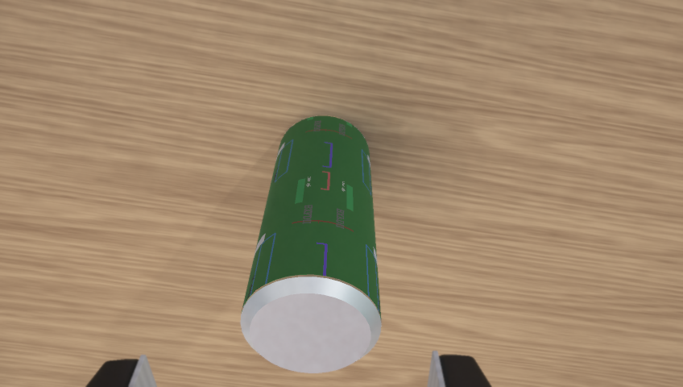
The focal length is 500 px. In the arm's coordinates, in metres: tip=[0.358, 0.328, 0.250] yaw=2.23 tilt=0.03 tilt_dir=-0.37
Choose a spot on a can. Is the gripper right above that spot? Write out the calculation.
Can: pixel (316, 253)
Going straight down, the gripper lands at: (326, 50)
Offset right in the picture ≈ 0.001 m
Offset up in the picture ≈ -0.035 m
Picture right, in the arm's axes = (cos(yaw), sin(yaw)) = (cos(2.23), sin(2.23)) = (-0.612, 0.790)
Picture up, in the arm's axes = (-sin(yaw), cos(yaw)) = (-0.790, -0.612)
Move = offset right · picture right + offset up · picture up = 0.001 · (-0.612, 0.790) + (-0.035) · (-0.790, -0.612) = (0.027, 0.022) m
New position = tip + move = (0.358, 0.328) + (0.027, 0.022) = (0.385, 0.350) m
Distance to move = √(0.027² + 0.022²) = 0.035 m
Lined up (within 0.02 m)? 0.035 ≥ 0.02, so no
